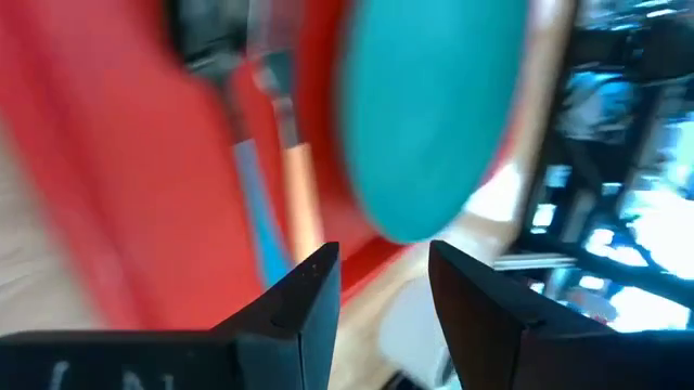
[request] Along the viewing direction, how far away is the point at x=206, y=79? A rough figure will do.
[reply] 15 cm from the camera.
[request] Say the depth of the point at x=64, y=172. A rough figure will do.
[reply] Somewhere near 12 cm.
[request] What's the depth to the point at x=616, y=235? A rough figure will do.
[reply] It's roughly 59 cm from the lens.
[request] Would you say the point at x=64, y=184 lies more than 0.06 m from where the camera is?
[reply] Yes.
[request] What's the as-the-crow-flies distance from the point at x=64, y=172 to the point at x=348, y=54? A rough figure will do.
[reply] About 13 cm, straight-line.
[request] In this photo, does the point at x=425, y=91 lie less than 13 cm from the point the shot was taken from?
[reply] No.
